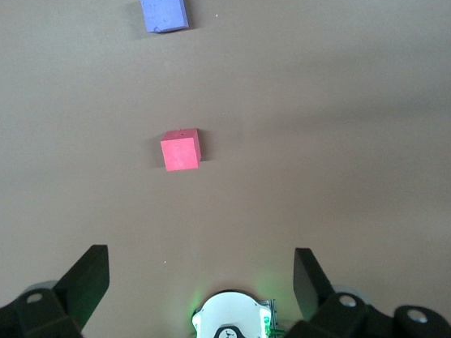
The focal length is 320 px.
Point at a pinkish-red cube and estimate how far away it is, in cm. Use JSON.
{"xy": [180, 151], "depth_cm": 56.4}
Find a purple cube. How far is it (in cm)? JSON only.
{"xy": [163, 10], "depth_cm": 49.1}
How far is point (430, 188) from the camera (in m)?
0.642
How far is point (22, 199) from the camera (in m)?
0.668
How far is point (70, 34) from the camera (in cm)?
55.9
